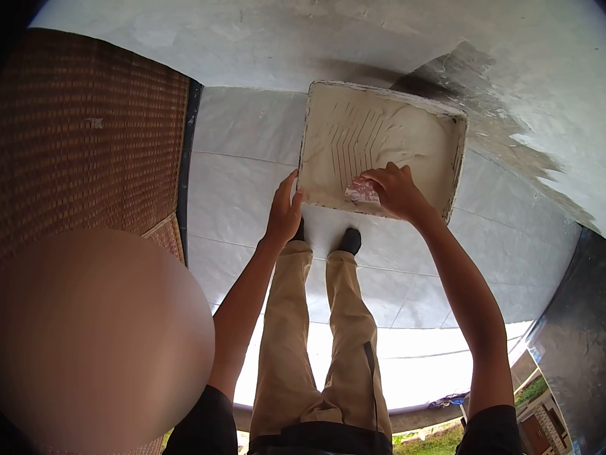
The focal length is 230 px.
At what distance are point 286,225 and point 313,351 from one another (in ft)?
4.069

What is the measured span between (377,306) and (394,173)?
98.5 centimetres

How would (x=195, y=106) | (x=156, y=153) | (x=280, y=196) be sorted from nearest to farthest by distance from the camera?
1. (x=280, y=196)
2. (x=156, y=153)
3. (x=195, y=106)

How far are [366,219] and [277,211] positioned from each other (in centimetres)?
65.1

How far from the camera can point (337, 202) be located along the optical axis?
0.509 m

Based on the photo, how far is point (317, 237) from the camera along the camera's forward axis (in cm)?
105.3

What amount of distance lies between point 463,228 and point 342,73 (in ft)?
3.234

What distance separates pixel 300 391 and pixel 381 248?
0.773 m

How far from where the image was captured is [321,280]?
3.683 feet

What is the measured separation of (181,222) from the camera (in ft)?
3.540

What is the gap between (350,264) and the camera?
98.8 centimetres

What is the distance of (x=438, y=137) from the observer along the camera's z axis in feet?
1.505

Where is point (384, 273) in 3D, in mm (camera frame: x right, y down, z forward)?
(414, 231, 1116)

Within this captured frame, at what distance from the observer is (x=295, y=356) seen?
0.567 m

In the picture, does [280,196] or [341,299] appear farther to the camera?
[341,299]

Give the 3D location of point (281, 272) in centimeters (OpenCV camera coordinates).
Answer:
(-8.6, 17.3, 88.8)

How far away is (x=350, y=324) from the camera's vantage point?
69.1cm

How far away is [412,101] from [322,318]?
3.763 feet

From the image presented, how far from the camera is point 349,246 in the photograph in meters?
1.057

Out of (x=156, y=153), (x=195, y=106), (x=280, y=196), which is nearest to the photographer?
(x=280, y=196)

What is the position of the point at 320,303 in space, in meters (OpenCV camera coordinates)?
(0.089, 0.403, 1.184)
